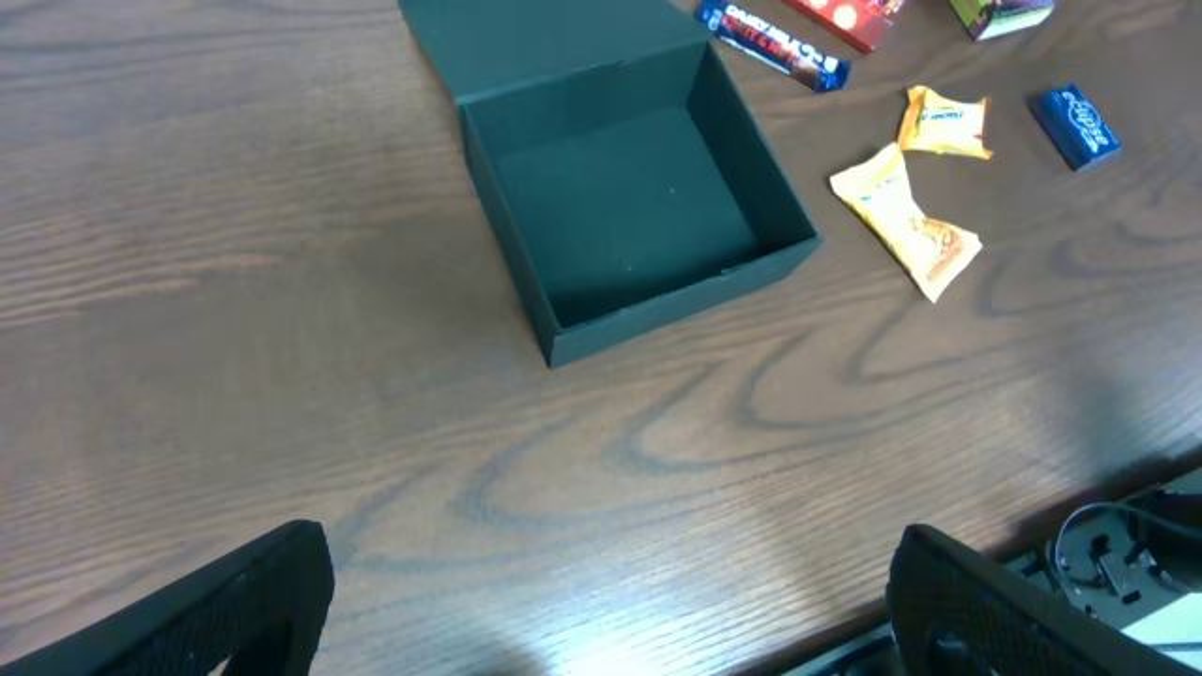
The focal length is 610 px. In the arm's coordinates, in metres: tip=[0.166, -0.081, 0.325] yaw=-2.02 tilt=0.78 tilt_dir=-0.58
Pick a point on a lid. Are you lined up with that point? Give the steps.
Lid: at (498, 44)
Going straight down, the gripper lands at: (539, 541)
Error right in the picture: about -0.046 m
Error up in the picture: about 0.352 m
Picture right, in the arm's axes = (cos(yaw), sin(yaw)) = (cos(-2.02), sin(-2.02)) = (-0.434, -0.901)
Picture up, in the arm's axes = (-sin(yaw), cos(yaw)) = (0.901, -0.434)
Move = error right * picture right + error up * picture up = -0.046 * (-0.434, -0.901) + 0.352 * (0.901, -0.434) = (0.337, -0.111) m
New position = tip + move = (0.166, -0.081) + (0.337, -0.111) = (0.503, -0.192) m
Distance to move = sqrt(0.337^2 + (-0.111)^2) = 0.355 m
Lined up (within 0.02 m)? 0.355 >= 0.02, so no
